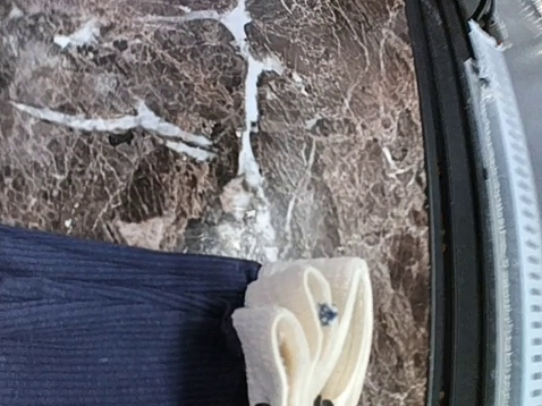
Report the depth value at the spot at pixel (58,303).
8.9 cm

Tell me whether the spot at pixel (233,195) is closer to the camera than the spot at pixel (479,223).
yes

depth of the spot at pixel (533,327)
19.6 cm

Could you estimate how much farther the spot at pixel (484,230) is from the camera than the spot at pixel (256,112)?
5.0 cm

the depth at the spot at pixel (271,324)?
8.8 cm

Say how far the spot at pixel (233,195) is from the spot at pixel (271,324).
5.7 cm

